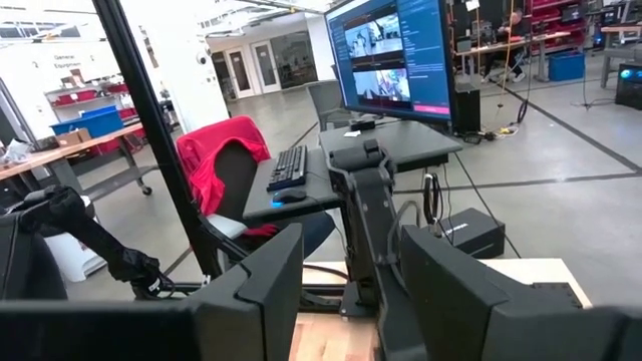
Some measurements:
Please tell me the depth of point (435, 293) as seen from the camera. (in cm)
8 centimeters

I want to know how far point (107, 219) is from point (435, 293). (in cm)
434 centimeters

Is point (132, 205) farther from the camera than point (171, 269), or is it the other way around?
point (132, 205)

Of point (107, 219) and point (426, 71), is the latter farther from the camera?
no

